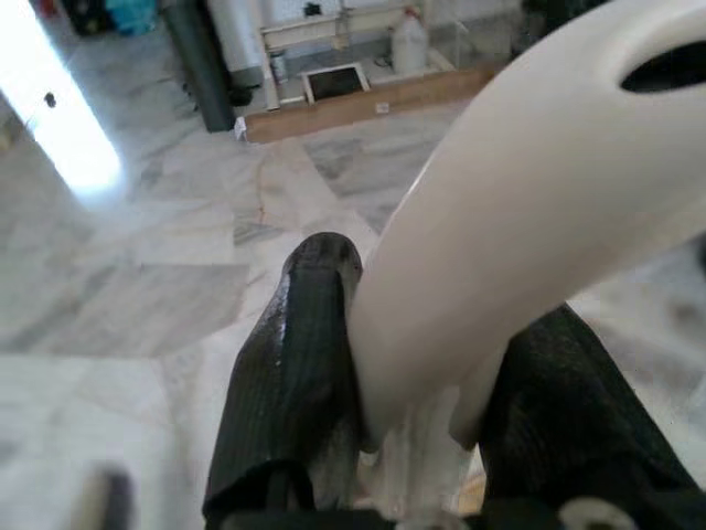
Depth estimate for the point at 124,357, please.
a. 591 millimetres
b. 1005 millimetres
b

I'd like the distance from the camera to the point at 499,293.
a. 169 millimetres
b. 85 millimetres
b

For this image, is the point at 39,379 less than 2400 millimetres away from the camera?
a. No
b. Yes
b

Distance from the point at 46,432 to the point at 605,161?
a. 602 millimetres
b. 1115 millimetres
b

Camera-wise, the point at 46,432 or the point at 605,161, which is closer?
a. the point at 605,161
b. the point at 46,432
a

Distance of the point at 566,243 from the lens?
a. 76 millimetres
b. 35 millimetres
a

